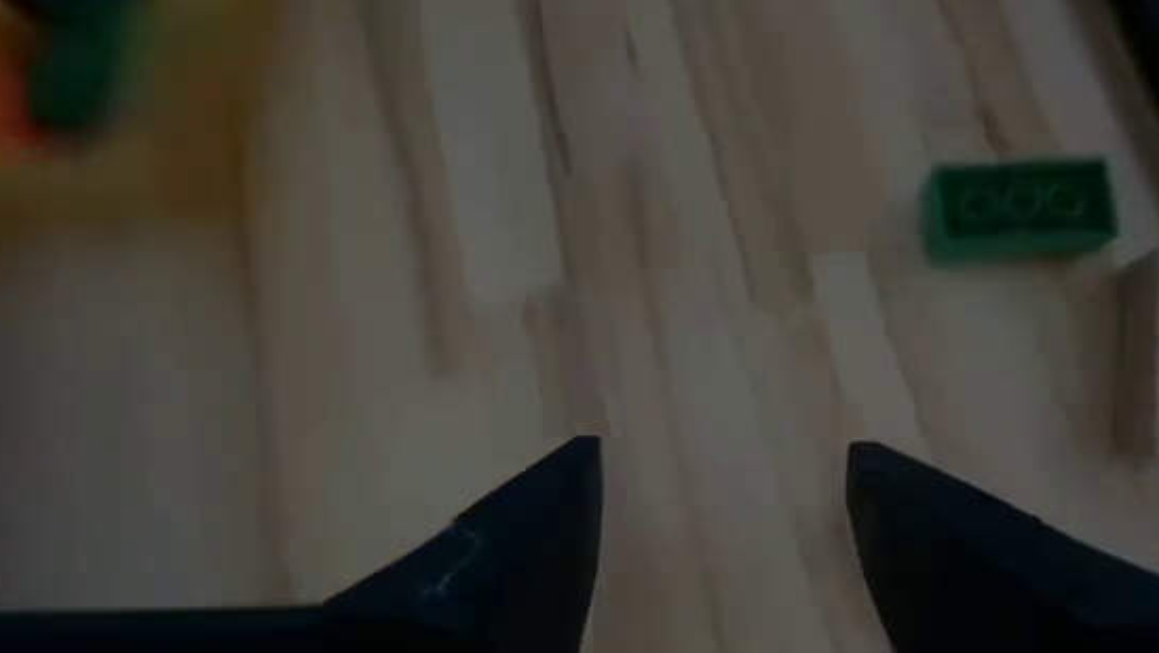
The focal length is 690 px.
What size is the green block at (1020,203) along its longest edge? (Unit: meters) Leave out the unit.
0.068

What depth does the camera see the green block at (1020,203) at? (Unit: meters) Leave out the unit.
0.259

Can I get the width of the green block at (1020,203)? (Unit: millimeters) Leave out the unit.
36

